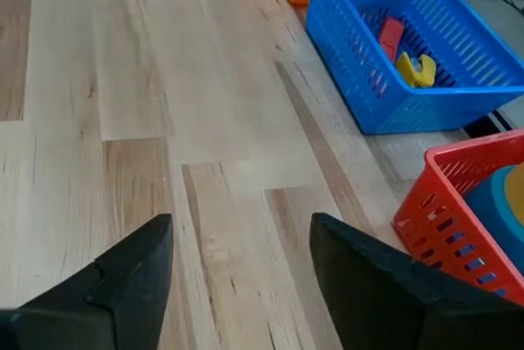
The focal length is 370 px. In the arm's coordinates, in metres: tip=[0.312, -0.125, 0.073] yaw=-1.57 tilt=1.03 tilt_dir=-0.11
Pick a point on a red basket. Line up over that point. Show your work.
Red basket: at (447, 238)
Spot straight below the gripper: (204, 310)
Error right in the picture ≈ 0.117 m
Error up in the picture ≈ 0.031 m
Picture right, in the arm's axes = (cos(yaw), sin(yaw)) = (cos(-1.57), sin(-1.57)) = (0.001, -1.000)
Picture up, in the arm's axes = (-sin(yaw), cos(yaw)) = (1.000, 0.001)
Move = error right * picture right + error up * picture up = 0.117 * (0.001, -1.000) + 0.031 * (1.000, 0.001) = (0.031, -0.117) m
Target = tip + move = (0.312, -0.125) + (0.031, -0.117) = (0.343, -0.242) m
Length of the move = sqrt(0.031^2 + (-0.117)^2) = 0.121 m
Lined up before moving (within 0.02 m)? 0.121 >= 0.02, so no
